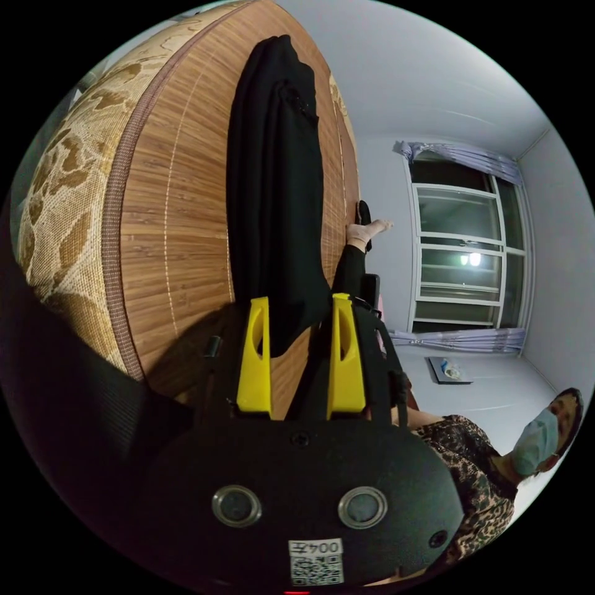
Along the camera's viewing axis, the spot at x=188, y=187 is 13 cm out.
The actual distance between the spot at x=445, y=352 and the spot at x=194, y=181 is close to 352 cm.
The photo places the spot at x=421, y=266 at a depth of 234 cm.
Depth comparison of the spot at x=445, y=352 and the spot at x=296, y=186: the farther is the spot at x=445, y=352.
Of the two, the spot at x=194, y=181 and the spot at x=406, y=268, the farther is the spot at x=406, y=268.
